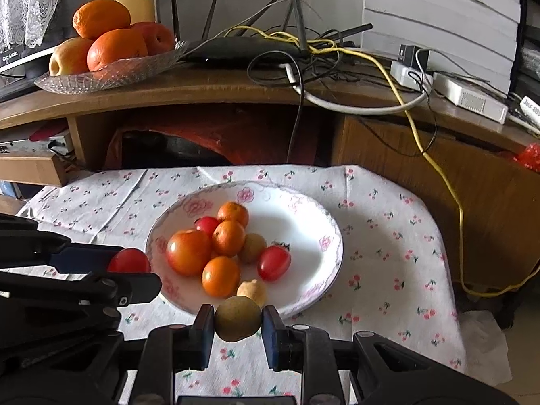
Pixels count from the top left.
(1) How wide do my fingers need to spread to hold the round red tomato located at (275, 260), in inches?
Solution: Approximately 1 in.
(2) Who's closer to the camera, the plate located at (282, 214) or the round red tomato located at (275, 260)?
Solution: The round red tomato.
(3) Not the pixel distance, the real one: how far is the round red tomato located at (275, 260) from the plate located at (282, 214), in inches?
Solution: Approximately 3 in.
